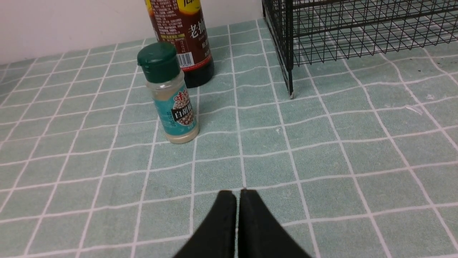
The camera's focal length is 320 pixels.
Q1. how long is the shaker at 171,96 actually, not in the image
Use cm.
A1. Estimated 10.6 centimeters.

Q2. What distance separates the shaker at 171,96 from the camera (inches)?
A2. It's 12.2 inches away.

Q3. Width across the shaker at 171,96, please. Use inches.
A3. 1.4 inches wide.

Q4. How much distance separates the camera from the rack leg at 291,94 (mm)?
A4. The camera is 378 millimeters from the rack leg at 291,94.

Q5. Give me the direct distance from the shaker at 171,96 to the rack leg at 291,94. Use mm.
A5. Looks like 144 millimeters.

